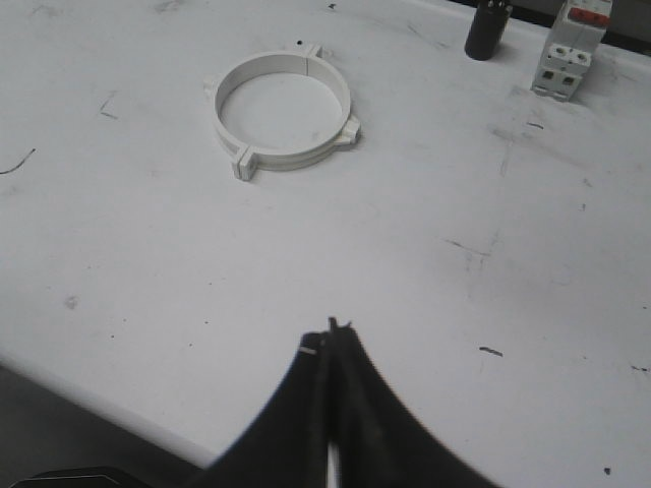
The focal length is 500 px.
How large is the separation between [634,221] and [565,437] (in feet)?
0.603

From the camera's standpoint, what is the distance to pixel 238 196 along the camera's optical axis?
0.402 m

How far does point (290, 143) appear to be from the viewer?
0.431 meters

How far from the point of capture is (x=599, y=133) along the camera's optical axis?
441 millimetres

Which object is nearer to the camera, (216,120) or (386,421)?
(386,421)

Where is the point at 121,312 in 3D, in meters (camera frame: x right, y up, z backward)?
(-0.140, -0.056, -0.351)

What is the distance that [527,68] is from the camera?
18.91 inches

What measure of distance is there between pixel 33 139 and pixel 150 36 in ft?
0.500

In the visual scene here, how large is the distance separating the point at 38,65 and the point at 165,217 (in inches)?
8.54

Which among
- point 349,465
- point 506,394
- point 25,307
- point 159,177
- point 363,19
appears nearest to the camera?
point 349,465

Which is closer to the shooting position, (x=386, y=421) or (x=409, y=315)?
(x=386, y=421)

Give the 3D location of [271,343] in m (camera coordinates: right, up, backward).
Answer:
(-0.035, -0.076, -0.342)

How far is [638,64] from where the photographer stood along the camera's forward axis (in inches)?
19.17

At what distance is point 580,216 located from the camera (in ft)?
1.305

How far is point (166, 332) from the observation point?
34.4 centimetres

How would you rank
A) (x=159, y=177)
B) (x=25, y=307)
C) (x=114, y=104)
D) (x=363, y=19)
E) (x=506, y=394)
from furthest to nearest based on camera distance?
(x=363, y=19), (x=114, y=104), (x=159, y=177), (x=25, y=307), (x=506, y=394)

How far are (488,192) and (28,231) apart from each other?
0.359 metres

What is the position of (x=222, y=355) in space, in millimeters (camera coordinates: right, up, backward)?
(-67, -83, -337)

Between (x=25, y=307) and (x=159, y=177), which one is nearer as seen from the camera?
(x=25, y=307)

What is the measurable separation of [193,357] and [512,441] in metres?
0.211

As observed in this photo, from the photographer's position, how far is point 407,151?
0.429 m

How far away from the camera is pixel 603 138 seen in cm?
43.8
